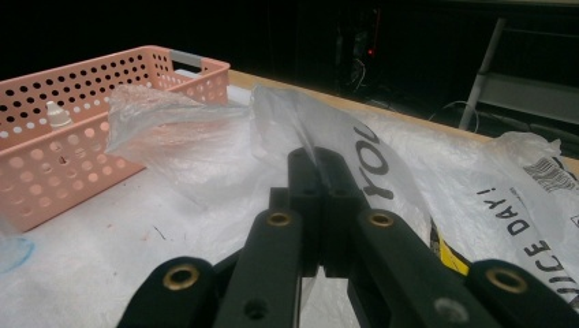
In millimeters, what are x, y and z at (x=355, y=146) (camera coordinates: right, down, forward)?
(36, -9, 159)

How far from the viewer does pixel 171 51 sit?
1.519ft

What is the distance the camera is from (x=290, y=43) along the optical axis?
1.448m

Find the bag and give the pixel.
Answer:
(204,137)

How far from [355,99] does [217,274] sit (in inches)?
73.13

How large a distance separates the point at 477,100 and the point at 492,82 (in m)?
0.098

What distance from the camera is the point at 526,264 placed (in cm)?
22.0

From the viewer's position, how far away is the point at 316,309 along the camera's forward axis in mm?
200

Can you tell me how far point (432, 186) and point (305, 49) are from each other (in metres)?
1.334

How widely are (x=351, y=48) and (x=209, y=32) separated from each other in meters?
0.847

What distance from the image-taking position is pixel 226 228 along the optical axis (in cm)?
26.4

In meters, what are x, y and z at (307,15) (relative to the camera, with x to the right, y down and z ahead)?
(0.090, -0.704, 1.406)

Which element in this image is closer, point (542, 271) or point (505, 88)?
point (542, 271)

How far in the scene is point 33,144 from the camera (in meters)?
0.250

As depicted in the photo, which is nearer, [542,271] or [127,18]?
[542,271]

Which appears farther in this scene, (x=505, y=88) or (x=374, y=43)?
(x=374, y=43)

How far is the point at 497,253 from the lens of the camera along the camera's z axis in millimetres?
234

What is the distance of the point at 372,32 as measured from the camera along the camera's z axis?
5.913 feet
